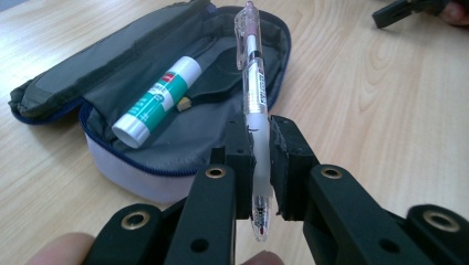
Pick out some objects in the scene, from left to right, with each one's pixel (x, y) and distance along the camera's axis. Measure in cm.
1. gray pencil case: [105, 77], 19.5 cm
2. green glue stick: [136, 125], 18.2 cm

